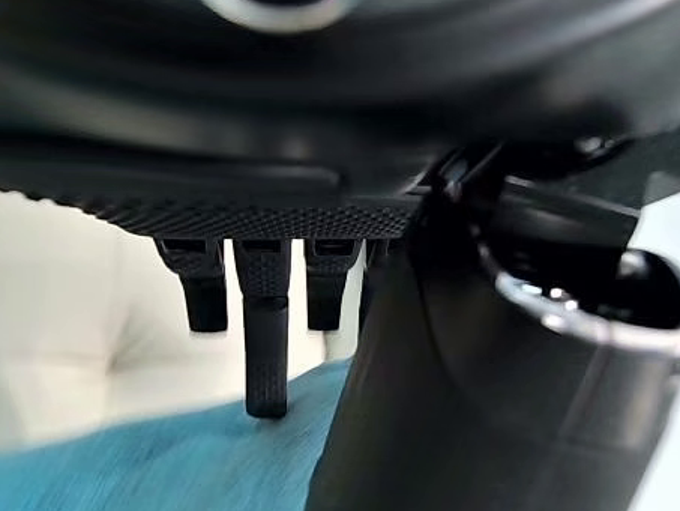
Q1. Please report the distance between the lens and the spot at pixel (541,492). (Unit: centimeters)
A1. roughly 6.4 cm

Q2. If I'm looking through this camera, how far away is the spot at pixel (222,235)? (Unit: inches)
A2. roughly 3.4 in

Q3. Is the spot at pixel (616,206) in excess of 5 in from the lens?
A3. no

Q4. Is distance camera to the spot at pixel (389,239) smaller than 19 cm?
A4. yes

